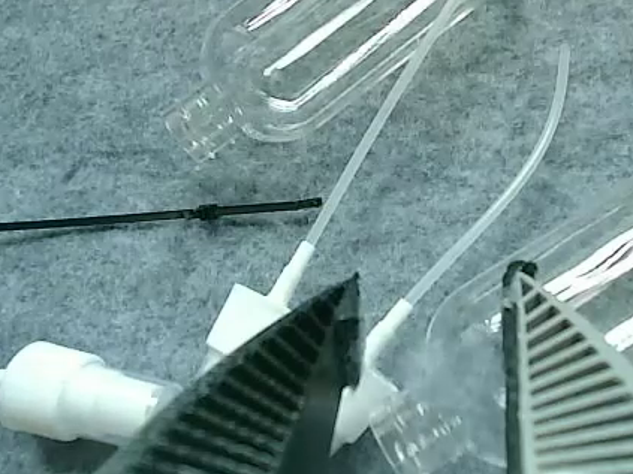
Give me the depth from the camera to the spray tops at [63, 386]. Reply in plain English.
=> The spray tops at [63, 386] lie at roughly 17.3 cm from the camera.
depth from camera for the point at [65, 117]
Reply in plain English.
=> The scene depth at the point at [65, 117] is 23.1 cm.
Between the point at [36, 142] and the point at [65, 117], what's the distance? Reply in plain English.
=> The distance from the point at [36, 142] to the point at [65, 117] is 1.2 cm.
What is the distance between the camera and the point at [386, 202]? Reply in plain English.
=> The distance from the camera to the point at [386, 202] is 18.8 cm.
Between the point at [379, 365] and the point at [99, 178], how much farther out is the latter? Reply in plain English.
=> The point at [99, 178] is farther from the camera than the point at [379, 365] by 4.6 cm.
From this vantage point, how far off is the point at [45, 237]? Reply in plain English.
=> The point at [45, 237] lies at roughly 21.5 cm from the camera.
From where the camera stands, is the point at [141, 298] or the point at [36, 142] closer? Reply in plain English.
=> Between the point at [141, 298] and the point at [36, 142], the one more in the foreground is the point at [141, 298].
